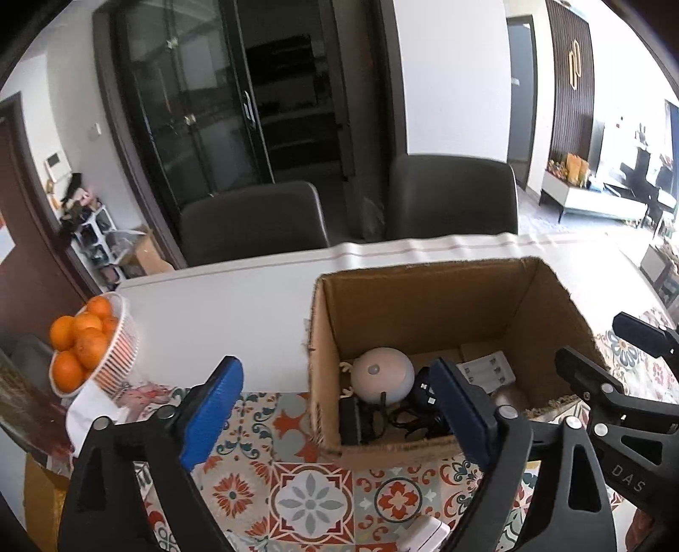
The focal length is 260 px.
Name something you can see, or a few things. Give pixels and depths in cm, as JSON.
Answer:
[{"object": "patterned mat", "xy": [306, 501], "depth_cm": 21.0}, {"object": "white battery charger", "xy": [486, 374], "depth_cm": 26.0}, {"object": "open cardboard box", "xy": [416, 297], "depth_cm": 24.6}, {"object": "pale round toy", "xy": [384, 376], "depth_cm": 26.3}, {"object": "white table", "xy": [221, 306], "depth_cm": 44.4}]

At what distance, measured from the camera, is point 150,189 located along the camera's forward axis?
1.240 metres

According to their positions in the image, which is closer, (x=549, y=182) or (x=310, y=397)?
(x=310, y=397)

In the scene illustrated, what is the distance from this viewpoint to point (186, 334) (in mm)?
402

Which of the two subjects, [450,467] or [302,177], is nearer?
[450,467]

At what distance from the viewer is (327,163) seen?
289.2cm

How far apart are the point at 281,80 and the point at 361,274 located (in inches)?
126.53

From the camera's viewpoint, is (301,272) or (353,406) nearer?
(353,406)

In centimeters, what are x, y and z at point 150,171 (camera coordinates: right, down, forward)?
(-113.2, -71.3, 117.4)

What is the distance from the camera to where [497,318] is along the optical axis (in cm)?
27.1

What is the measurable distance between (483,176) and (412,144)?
0.649 m

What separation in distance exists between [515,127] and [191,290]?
3.949m

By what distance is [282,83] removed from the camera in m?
2.285

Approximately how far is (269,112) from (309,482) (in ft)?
11.016

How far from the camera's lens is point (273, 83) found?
7.471 feet

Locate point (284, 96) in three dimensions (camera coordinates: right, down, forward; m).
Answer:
(-0.610, -2.250, 2.410)

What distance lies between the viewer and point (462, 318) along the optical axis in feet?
0.882

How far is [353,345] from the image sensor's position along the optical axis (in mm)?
300
